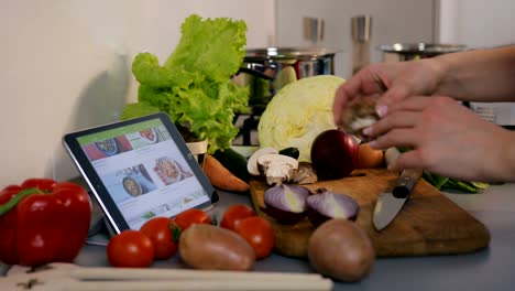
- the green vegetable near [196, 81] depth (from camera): 1.5 meters
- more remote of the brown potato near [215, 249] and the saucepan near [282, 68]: the saucepan
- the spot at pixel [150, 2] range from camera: 1.8 meters
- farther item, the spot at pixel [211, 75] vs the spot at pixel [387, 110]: the spot at pixel [211, 75]
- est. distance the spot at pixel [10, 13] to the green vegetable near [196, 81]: 0.3 meters
